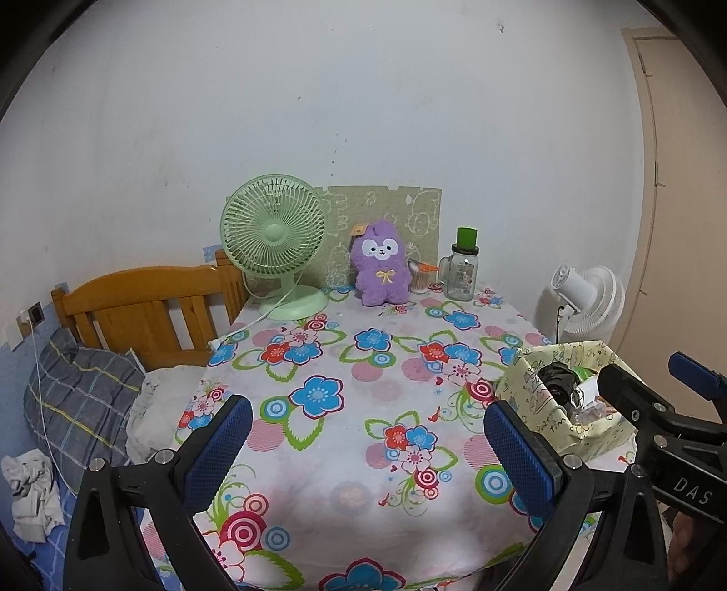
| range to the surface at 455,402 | 39 centimeters |
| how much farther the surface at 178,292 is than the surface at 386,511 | 45 centimeters |
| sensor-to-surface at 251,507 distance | 24 centimeters |
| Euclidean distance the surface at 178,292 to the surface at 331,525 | 76 centimeters |
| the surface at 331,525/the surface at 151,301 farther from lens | the surface at 151,301 |
